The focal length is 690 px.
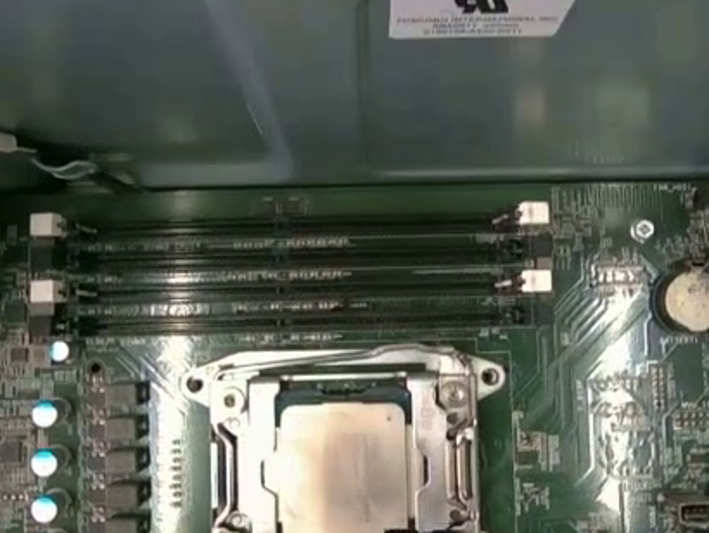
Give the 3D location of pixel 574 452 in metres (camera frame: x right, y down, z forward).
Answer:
(0.071, 0.059, 0.215)

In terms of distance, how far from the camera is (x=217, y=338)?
0.221 m

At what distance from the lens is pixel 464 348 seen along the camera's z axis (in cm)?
21.9

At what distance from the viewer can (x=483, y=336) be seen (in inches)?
8.63

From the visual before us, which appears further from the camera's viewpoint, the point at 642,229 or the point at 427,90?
the point at 642,229

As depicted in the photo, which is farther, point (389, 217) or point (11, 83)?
point (389, 217)

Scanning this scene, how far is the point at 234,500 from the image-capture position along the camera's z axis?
0.211m

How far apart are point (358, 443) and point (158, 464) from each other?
64 millimetres

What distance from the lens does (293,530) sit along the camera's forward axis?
0.675 ft

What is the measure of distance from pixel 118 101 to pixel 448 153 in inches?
3.57

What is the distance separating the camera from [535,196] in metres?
0.224

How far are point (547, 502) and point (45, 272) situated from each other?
0.558ft

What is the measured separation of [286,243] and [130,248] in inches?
1.96

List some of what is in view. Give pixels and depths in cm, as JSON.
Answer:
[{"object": "cpu cover", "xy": [344, 473], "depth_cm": 20.7}]

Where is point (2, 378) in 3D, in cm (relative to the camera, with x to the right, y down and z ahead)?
(-11.2, 3.6, 22.0)

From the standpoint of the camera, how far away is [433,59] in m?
0.135

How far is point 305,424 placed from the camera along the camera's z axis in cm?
20.9

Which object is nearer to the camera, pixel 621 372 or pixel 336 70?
pixel 336 70
